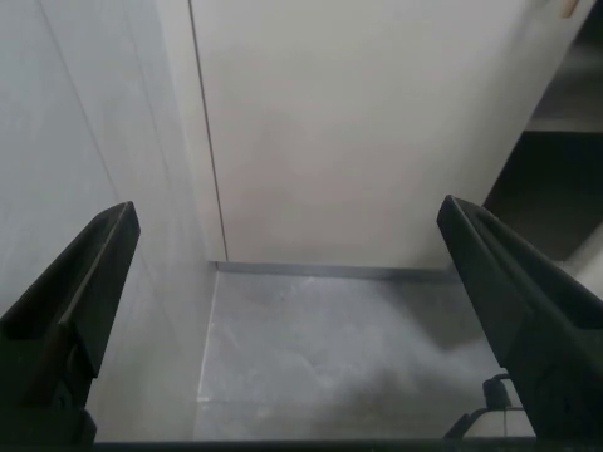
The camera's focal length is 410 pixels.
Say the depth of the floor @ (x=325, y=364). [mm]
710 mm
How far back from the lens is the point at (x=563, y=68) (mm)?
482 mm
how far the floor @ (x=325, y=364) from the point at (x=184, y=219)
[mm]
370 mm
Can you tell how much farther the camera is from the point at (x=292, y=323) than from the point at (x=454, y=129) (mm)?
234 mm
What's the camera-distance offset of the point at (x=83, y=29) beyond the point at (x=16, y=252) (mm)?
56 mm
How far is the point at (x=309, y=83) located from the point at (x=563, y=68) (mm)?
283 mm
